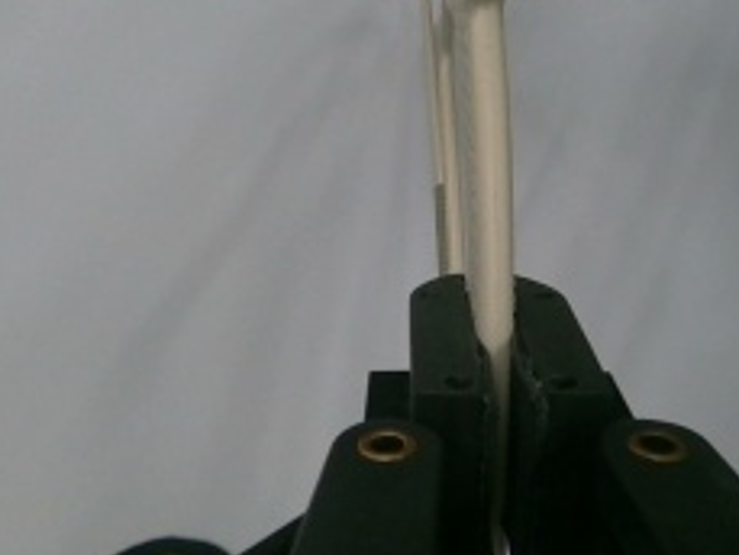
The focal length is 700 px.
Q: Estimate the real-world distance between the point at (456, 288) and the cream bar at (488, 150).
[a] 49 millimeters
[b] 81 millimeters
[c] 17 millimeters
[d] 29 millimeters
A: [d] 29 millimeters
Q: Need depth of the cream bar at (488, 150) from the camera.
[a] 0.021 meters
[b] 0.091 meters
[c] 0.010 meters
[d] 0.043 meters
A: [b] 0.091 meters
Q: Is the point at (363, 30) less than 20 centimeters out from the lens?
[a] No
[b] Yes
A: [a] No
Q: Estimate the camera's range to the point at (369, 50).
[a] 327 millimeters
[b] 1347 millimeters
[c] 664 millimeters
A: [a] 327 millimeters
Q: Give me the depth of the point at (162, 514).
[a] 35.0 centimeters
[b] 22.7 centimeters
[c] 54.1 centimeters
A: [b] 22.7 centimeters
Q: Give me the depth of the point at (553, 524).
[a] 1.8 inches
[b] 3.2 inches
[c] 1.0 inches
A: [b] 3.2 inches
